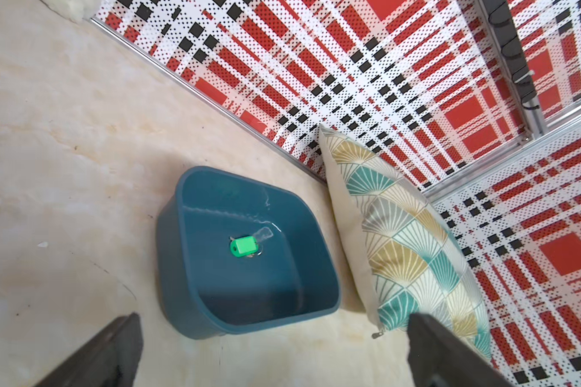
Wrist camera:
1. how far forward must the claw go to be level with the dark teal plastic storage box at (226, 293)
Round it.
17 cm
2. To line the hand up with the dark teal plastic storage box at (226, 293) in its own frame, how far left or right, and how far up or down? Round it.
5 cm to the left, then 19 cm down
